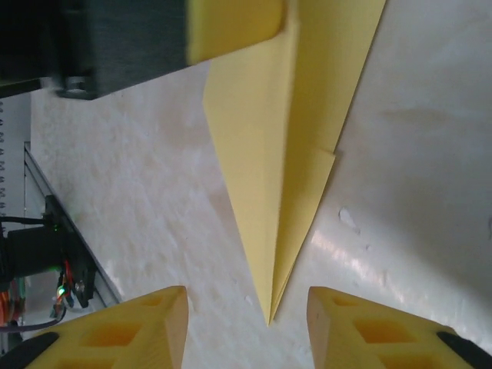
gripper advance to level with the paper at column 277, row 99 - 8.4 centimetres
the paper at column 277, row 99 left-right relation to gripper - right
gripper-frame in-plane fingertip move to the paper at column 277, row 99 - right: 1.5 centimetres / up: 4.7 centimetres
